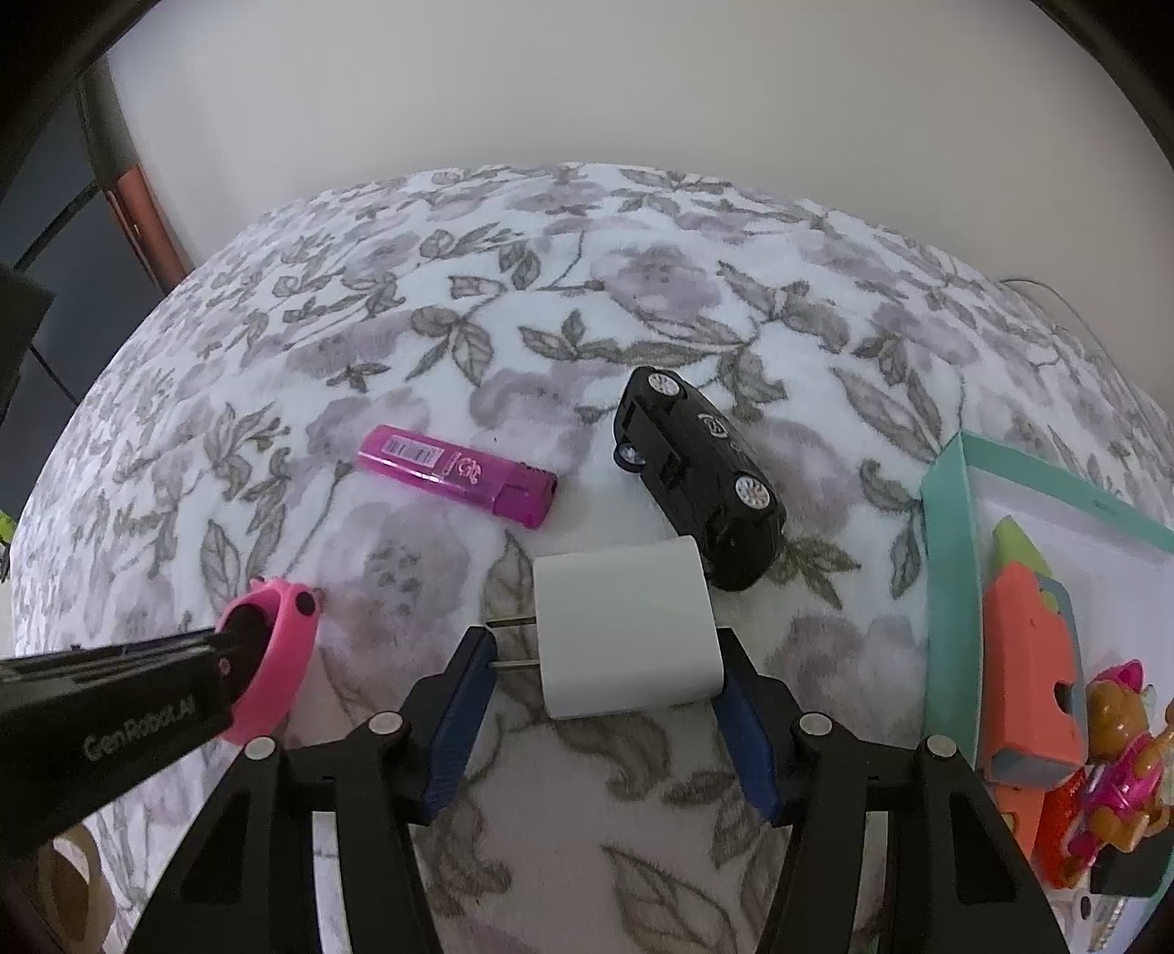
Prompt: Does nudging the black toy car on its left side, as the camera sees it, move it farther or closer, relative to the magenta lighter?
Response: Farther.

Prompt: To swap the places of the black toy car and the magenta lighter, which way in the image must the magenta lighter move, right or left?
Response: Right.

